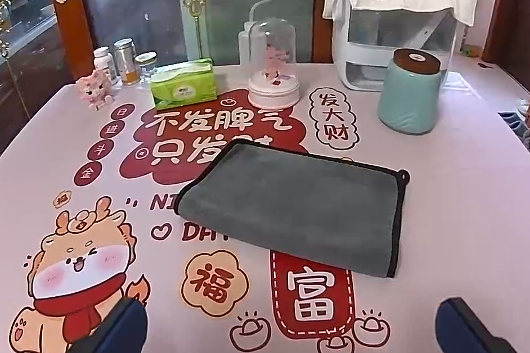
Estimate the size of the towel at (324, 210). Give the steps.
Physical size ≈ 30.3 cm
Edge pixels: (188, 184), (400, 226)
Apparent size = √((400 − 188)² + (226 − 184)²) = 216 px
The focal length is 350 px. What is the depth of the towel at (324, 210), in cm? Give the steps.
Depth = focal length × physical size / apparent size = 350 × 30.3 / 216 = 49.1 cm
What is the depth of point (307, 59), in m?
0.877
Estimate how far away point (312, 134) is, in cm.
61.3
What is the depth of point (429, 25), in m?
0.608
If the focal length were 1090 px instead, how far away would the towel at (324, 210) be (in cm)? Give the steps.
Depth = focal length × physical size / apparent size = 1090 × 30.3 / 216 = 152.9 cm
